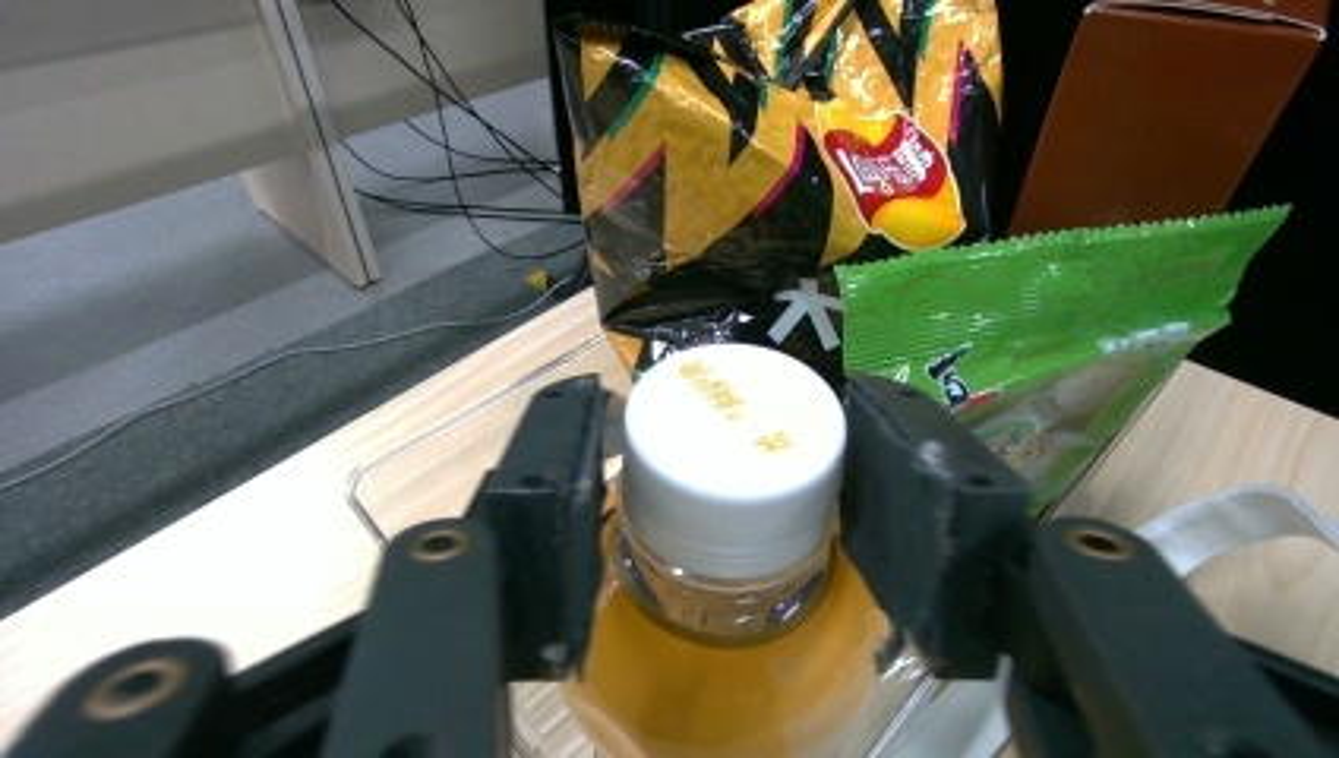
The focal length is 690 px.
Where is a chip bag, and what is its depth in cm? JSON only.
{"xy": [787, 134], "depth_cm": 16.9}
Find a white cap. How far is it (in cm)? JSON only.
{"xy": [731, 418], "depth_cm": 7.8}
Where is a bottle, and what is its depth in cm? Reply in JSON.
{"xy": [740, 630], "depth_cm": 8.3}
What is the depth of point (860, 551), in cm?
8.7
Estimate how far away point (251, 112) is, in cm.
120.4
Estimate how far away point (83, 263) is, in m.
1.585
